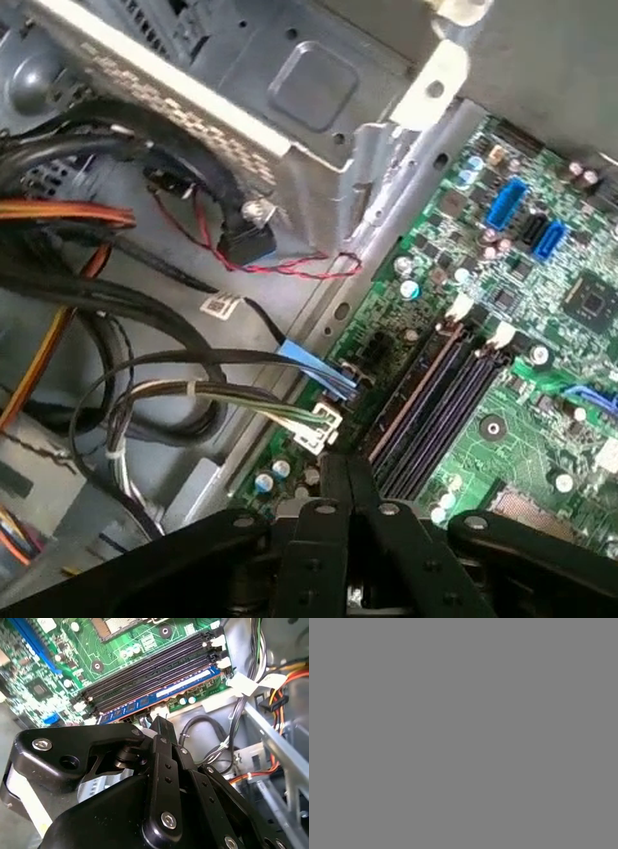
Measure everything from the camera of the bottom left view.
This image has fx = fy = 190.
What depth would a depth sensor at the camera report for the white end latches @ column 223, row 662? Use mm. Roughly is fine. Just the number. 177
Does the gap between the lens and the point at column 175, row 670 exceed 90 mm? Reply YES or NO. YES.
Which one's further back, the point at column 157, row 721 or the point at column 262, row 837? point at column 157, row 721
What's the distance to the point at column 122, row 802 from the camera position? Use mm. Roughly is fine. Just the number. 69
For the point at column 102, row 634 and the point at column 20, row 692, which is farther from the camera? point at column 20, row 692
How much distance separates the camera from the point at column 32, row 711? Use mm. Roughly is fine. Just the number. 221
